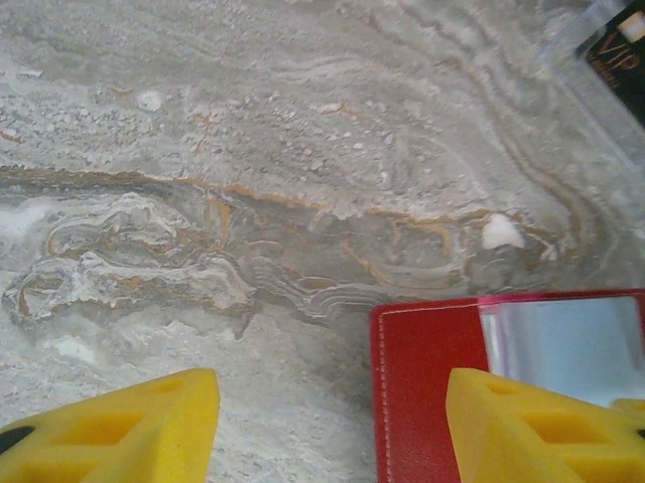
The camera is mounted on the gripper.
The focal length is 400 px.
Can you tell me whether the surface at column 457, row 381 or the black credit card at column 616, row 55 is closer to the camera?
the surface at column 457, row 381
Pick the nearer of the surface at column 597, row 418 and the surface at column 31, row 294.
the surface at column 597, row 418
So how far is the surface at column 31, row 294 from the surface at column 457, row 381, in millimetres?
~176 mm
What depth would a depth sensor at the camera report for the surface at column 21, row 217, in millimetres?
~171 mm
